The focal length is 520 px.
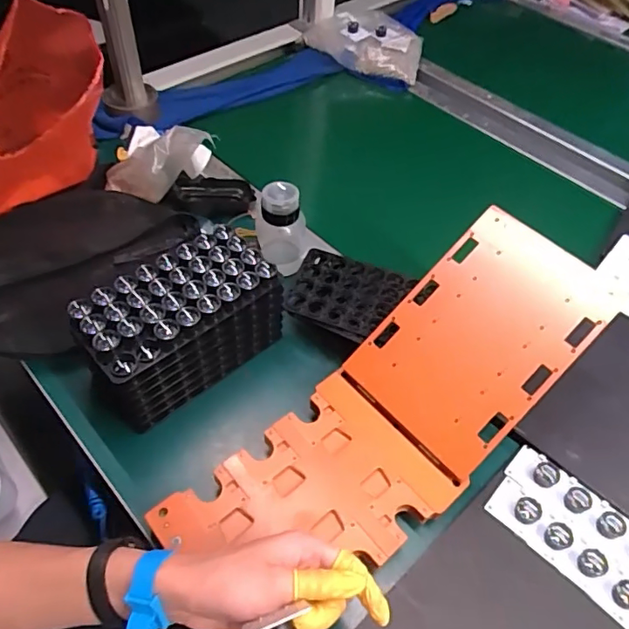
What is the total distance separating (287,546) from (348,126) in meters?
0.818

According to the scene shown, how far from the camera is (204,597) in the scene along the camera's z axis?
352 mm

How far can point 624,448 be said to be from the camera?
535 mm

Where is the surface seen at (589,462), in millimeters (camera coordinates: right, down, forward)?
(275, 148, 527)

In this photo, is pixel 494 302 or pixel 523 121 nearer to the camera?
pixel 494 302

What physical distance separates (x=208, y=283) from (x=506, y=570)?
1.259 feet

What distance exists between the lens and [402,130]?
99.0 centimetres

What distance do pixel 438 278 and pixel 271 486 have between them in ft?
0.862

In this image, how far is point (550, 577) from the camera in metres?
0.470

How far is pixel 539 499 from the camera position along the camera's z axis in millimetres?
511

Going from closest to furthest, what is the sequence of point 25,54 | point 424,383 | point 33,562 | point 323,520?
point 33,562 → point 323,520 → point 424,383 → point 25,54

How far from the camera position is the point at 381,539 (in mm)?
460

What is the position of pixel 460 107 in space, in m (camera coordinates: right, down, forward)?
(0.269, -0.382, 0.968)

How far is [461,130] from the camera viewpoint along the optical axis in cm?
95.7

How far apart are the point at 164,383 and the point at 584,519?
0.424 meters

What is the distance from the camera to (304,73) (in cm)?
97.2

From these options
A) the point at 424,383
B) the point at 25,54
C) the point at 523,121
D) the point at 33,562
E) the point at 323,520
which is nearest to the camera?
the point at 33,562

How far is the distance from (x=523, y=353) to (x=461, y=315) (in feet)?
0.226

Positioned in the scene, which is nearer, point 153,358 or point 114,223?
point 153,358

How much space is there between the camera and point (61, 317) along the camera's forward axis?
1.949 feet

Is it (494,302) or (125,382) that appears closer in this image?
(125,382)

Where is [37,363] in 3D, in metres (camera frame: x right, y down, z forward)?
(-0.307, 0.054, 0.581)

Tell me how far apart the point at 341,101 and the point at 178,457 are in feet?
2.442
